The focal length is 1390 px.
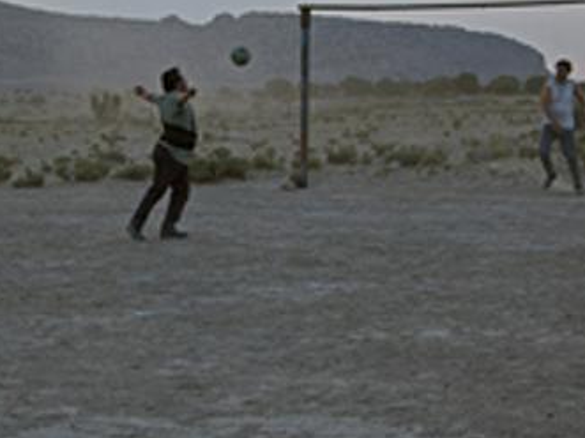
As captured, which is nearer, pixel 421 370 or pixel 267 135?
pixel 421 370

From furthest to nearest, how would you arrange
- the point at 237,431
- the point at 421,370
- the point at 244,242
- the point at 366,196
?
the point at 366,196
the point at 244,242
the point at 421,370
the point at 237,431

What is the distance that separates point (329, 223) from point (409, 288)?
5.86 metres

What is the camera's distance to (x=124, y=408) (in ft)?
23.8

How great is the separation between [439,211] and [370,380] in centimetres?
1132

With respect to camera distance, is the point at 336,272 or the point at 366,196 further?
the point at 366,196

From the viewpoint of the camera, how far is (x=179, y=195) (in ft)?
50.2

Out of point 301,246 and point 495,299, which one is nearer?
point 495,299

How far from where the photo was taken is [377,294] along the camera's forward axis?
1140 cm

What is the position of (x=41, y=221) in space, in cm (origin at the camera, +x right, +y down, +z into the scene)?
(-320, 4, 1766)

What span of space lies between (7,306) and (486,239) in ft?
21.2

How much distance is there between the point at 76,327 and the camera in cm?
976

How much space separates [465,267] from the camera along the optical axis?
13069 mm

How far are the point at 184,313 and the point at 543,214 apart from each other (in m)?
9.09

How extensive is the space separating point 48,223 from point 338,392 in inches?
404

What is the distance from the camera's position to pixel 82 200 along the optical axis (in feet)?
70.0

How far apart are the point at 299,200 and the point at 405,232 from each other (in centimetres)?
514

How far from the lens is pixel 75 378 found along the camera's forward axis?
8023 millimetres

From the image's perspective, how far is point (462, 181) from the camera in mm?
25382

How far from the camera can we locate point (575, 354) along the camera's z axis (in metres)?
8.89

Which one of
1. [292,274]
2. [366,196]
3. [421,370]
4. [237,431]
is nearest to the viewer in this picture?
[237,431]

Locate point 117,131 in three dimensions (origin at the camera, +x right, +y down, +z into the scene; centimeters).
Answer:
(-606, -303, 4803)

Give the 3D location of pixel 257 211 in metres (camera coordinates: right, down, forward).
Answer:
(-0.49, -0.11, 19.25)
